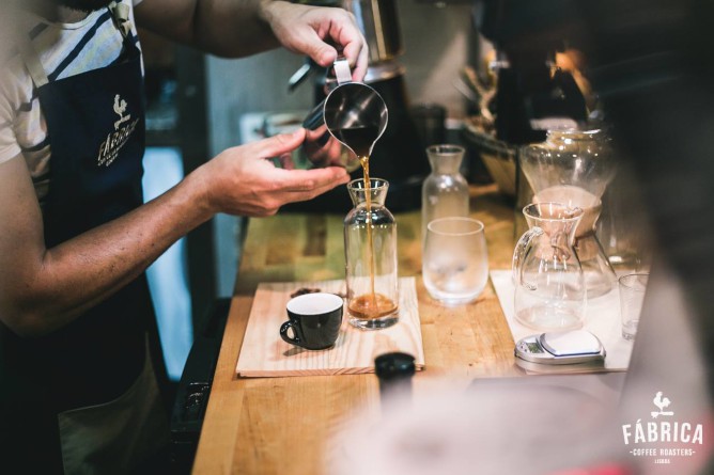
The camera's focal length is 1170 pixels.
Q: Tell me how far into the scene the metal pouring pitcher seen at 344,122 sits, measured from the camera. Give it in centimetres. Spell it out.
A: one hundred thirty-one centimetres
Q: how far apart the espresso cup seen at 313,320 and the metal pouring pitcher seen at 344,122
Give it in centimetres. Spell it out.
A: twenty-three centimetres
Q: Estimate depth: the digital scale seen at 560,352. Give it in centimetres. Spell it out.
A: one hundred nineteen centimetres
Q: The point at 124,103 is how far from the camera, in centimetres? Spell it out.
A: one hundred thirty-six centimetres
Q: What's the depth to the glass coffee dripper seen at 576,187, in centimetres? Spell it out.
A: one hundred forty centimetres
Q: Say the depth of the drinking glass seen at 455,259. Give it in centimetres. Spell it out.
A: one hundred thirty-eight centimetres
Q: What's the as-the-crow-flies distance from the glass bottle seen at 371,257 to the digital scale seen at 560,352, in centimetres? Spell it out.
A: twenty-four centimetres
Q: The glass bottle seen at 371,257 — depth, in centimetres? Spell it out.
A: one hundred thirty centimetres
